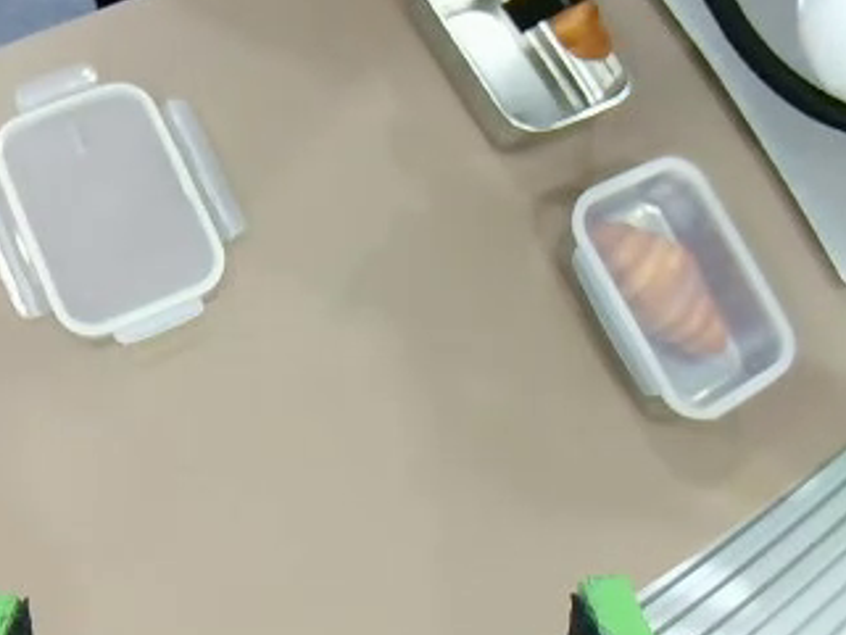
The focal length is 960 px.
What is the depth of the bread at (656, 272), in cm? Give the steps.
Real span ≈ 12.3 cm
Opposite edges: (629, 224), (705, 357)
Apparent span = √((705 − 629)² + (357 − 224)²) = 153 px
Distance = focal length × real span / apparent span = 960 × 12.3 / 153 = 77.2 cm
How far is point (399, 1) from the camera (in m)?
0.776
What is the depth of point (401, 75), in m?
0.757
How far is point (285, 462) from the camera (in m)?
0.657
